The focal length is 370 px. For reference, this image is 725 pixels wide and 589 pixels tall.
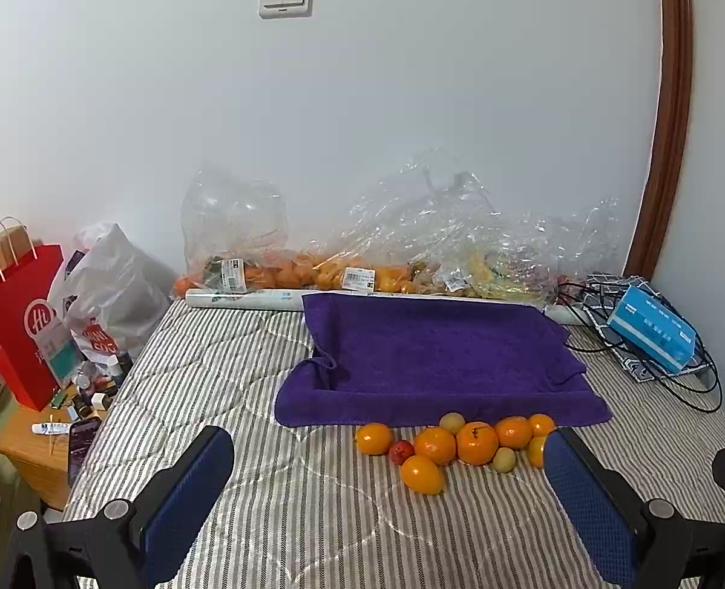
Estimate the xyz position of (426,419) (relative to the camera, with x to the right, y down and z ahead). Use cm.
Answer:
(6.7, 13.3, 37.4)

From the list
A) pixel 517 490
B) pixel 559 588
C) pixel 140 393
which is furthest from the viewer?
pixel 140 393

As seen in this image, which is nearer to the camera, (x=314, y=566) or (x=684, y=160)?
(x=314, y=566)

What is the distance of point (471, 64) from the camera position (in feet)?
1.79

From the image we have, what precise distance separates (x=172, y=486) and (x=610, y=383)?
0.55m

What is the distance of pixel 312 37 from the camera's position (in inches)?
20.44

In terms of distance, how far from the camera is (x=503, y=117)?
58.9cm

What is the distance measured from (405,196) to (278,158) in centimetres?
23.3

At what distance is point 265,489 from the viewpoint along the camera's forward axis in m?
0.30

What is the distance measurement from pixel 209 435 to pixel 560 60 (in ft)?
2.54

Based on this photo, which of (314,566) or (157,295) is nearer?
(314,566)

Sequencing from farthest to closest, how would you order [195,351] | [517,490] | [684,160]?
[684,160]
[195,351]
[517,490]

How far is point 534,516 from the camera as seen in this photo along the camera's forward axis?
0.27 m

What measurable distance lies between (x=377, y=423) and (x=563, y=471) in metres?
0.28

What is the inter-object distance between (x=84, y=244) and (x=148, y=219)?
7.67 inches

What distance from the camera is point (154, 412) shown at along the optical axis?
14.69 inches

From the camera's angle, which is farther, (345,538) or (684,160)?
(684,160)

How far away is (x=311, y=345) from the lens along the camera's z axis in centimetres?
50.0

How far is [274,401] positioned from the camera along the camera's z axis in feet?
1.33

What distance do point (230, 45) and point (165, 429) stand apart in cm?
60.3

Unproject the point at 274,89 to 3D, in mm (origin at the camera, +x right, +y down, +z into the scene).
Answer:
(-156, -354, 558)

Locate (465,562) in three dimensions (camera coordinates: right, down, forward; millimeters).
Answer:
(81, 220, 239)

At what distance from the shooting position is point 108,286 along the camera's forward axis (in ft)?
1.77
